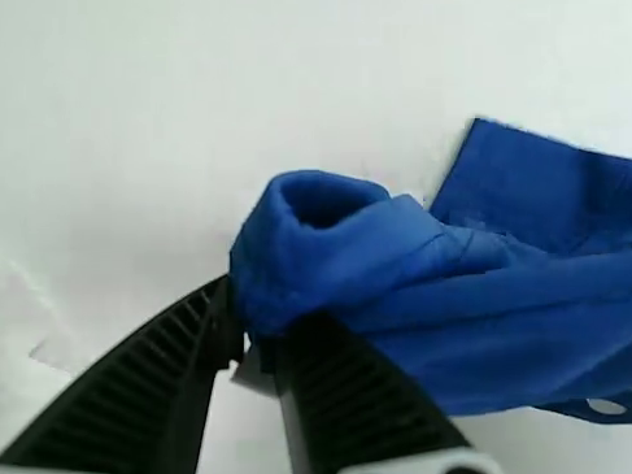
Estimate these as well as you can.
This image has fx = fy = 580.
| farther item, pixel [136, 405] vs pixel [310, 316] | pixel [310, 316] |
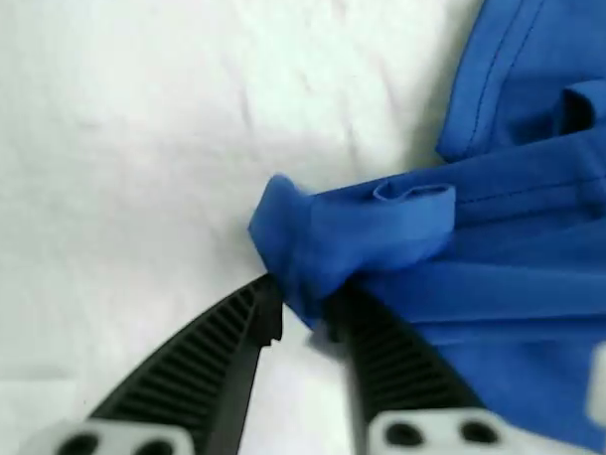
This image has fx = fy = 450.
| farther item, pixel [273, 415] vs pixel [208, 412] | pixel [273, 415] |
